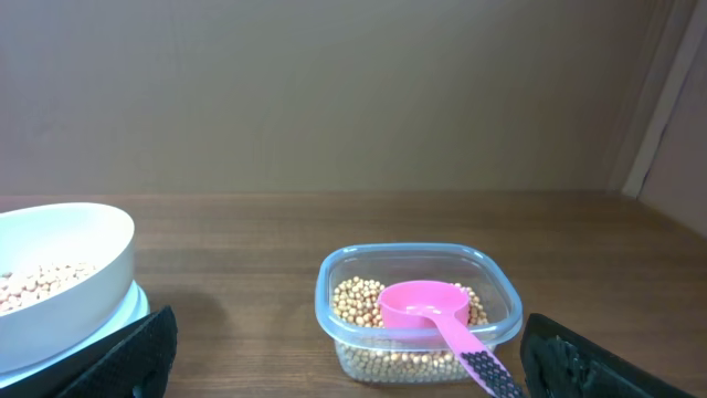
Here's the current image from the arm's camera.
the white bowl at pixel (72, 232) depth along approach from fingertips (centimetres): 22.9
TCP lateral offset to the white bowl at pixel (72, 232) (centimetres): 27.4 to the left
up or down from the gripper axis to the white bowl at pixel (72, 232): down
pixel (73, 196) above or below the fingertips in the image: above
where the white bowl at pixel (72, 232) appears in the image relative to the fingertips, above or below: above
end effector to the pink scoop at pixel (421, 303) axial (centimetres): 18.5
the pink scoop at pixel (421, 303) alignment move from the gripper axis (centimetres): 6.4 to the right, 15.1 down
